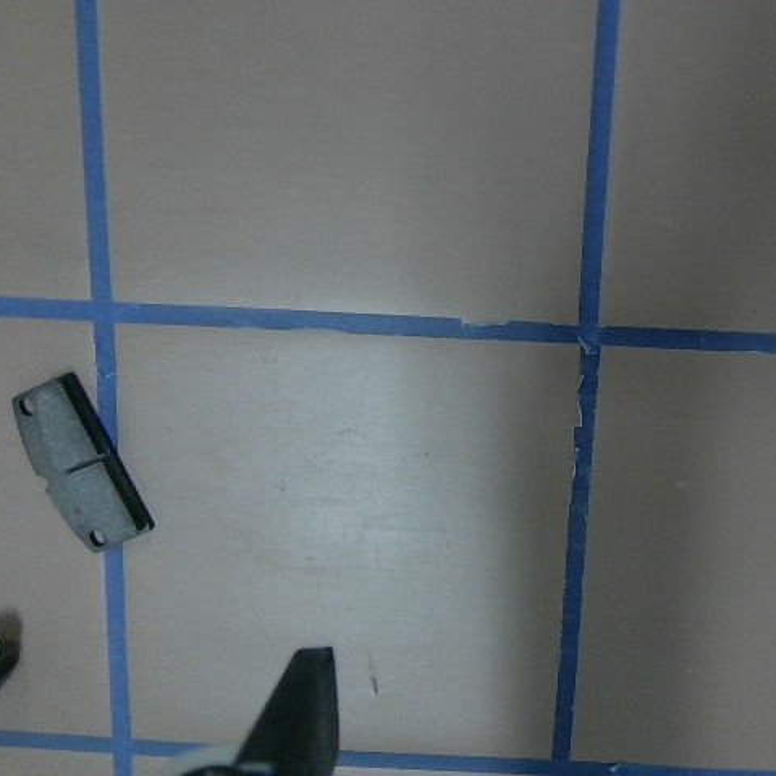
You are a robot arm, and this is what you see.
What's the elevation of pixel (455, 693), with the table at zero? 0.0 inches.
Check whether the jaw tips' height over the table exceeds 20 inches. Nope.
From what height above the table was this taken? 14.6 inches.
